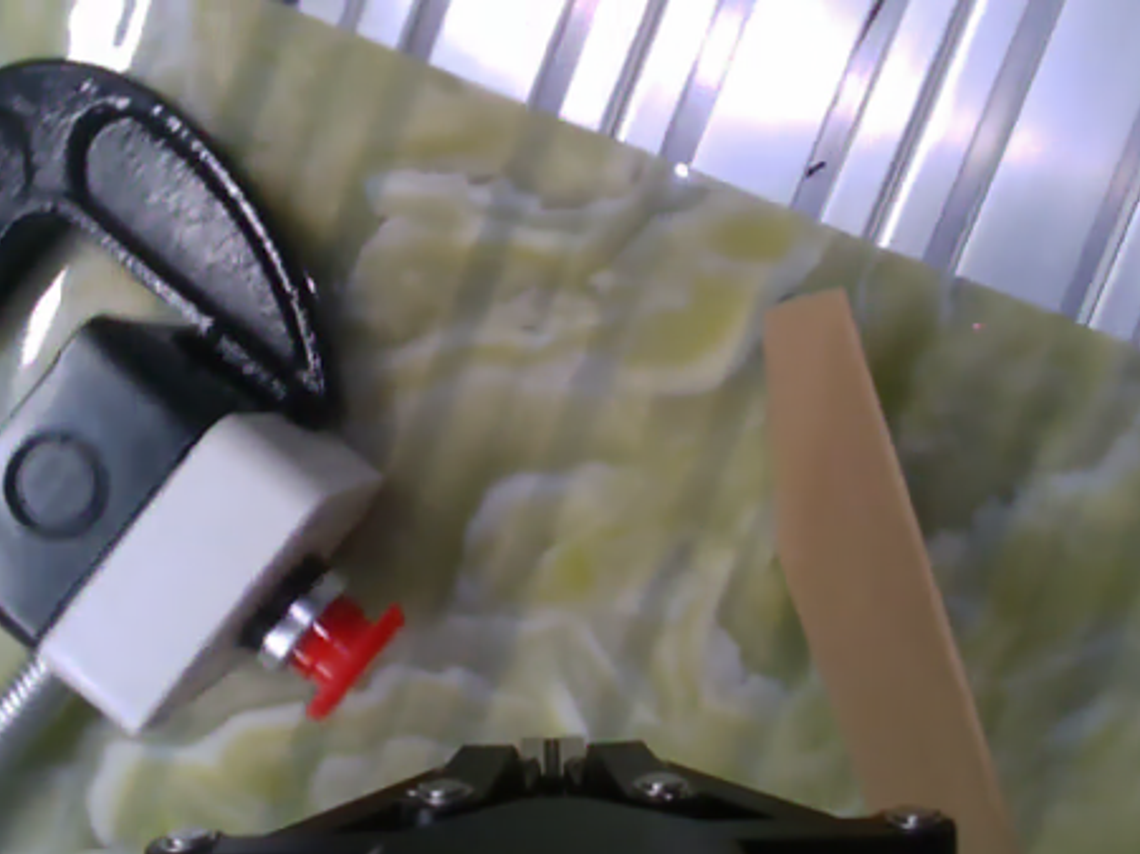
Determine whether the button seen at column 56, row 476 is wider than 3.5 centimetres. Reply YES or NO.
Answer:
NO
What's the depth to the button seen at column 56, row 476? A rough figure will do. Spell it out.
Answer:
twenty-six centimetres
